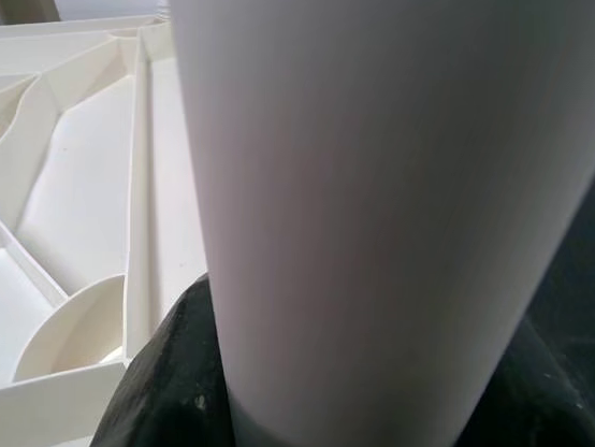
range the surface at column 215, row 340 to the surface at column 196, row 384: 0.8 centimetres
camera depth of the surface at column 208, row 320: 6.6 centimetres
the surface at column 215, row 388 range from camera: 5.8 centimetres
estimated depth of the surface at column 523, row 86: 4.3 centimetres
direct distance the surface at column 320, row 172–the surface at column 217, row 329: 2.8 centimetres
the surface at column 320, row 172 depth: 4.9 centimetres
